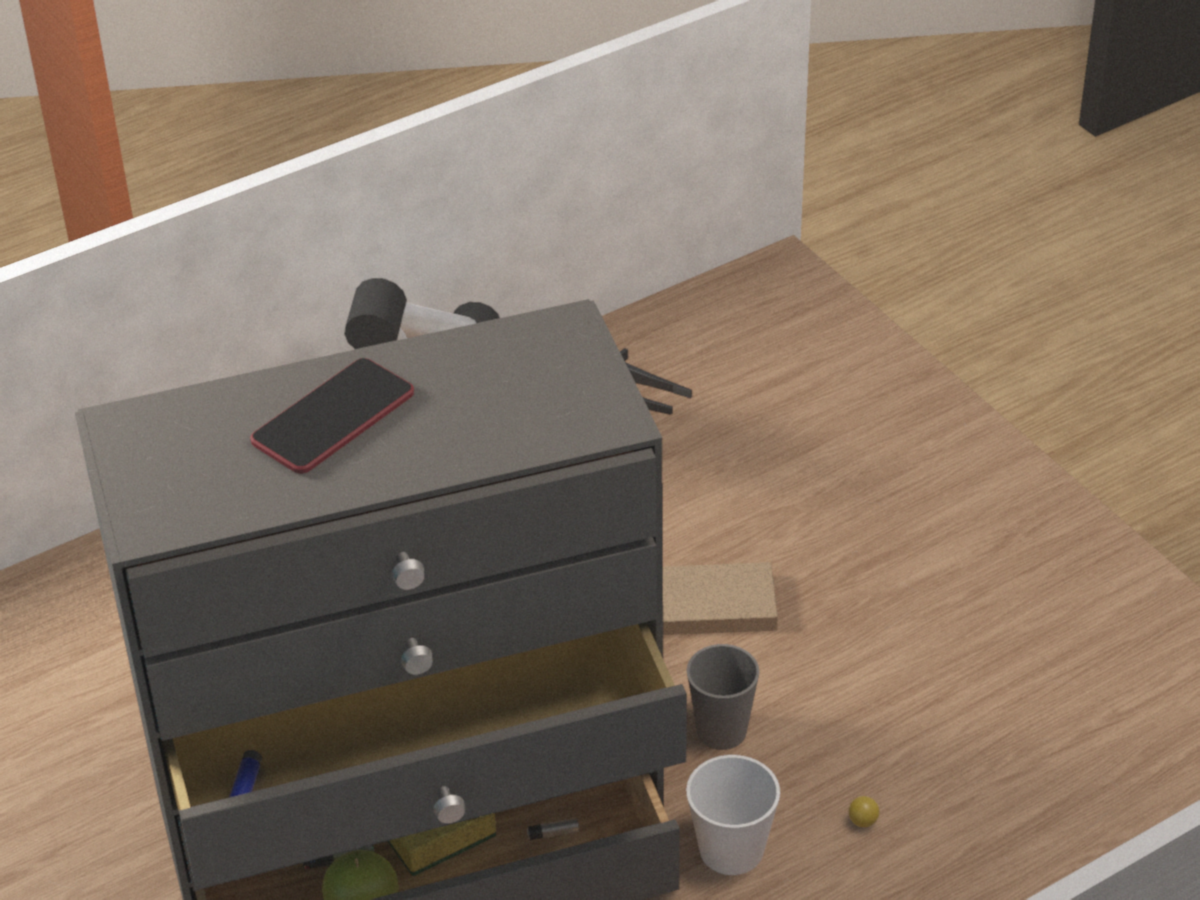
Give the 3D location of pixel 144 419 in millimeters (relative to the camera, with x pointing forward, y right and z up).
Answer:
(2172, -394, 26)

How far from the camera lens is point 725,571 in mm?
2741

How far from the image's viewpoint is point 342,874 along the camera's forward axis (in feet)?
7.816

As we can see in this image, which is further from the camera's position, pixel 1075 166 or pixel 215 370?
pixel 1075 166

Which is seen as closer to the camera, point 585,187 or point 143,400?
point 143,400

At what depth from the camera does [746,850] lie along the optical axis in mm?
2432

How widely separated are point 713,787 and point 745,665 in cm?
15.0

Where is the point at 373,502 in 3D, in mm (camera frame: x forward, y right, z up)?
(2090, -189, -44)

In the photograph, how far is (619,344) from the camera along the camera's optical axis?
306.2 centimetres

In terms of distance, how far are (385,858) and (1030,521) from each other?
2.757ft

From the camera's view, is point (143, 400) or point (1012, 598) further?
point (1012, 598)

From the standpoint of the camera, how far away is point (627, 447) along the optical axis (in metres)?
2.137

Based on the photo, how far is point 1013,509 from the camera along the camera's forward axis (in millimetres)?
2836

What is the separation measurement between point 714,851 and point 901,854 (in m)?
0.191

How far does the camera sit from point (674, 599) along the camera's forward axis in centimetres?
271.1

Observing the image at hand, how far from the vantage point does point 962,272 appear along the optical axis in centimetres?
455.9

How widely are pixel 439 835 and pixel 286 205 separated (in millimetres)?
720

